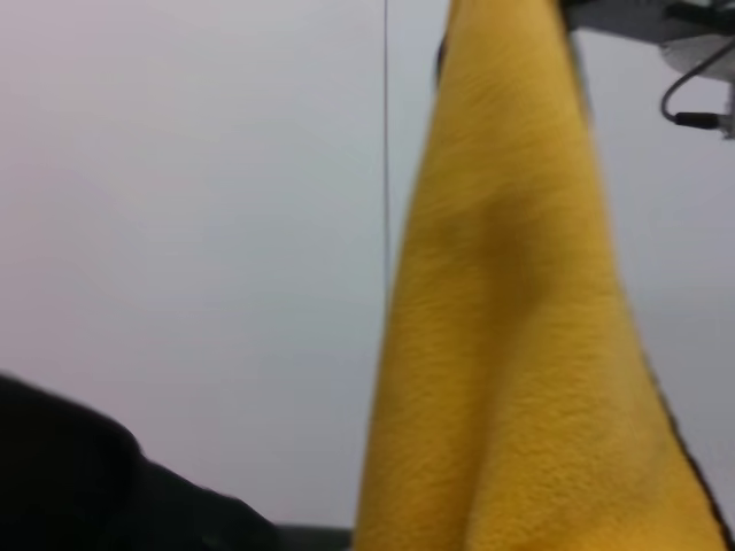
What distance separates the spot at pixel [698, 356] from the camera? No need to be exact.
about 78 cm
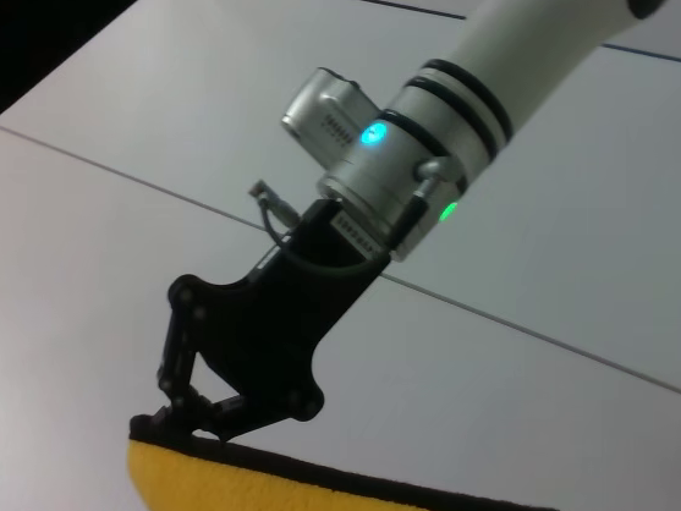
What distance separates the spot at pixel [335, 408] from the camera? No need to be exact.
about 56 cm
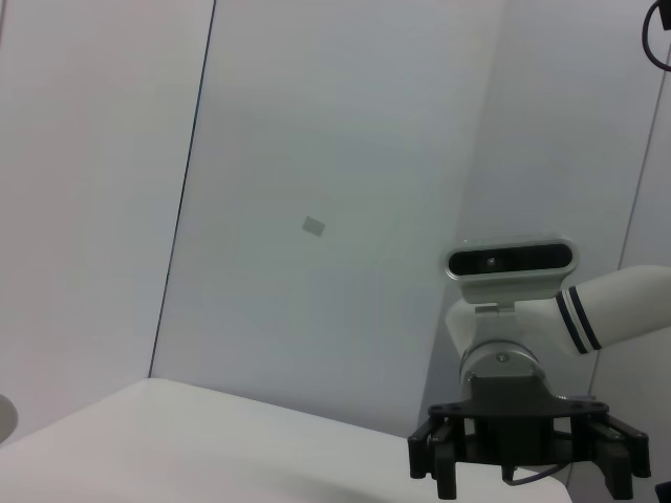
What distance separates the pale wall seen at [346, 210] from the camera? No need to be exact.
about 81 cm
